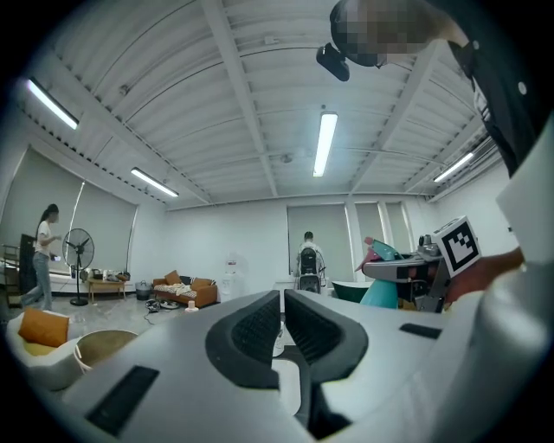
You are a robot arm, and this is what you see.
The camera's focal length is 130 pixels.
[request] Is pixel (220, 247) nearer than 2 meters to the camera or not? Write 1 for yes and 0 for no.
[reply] 0
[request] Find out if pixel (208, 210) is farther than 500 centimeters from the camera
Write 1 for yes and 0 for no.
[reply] 0
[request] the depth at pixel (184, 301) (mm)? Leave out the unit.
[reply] 2179
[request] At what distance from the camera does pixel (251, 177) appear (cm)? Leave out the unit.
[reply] 264.5
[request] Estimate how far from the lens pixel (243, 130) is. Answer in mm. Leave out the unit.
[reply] 1545
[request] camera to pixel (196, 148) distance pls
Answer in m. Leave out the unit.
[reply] 1.737
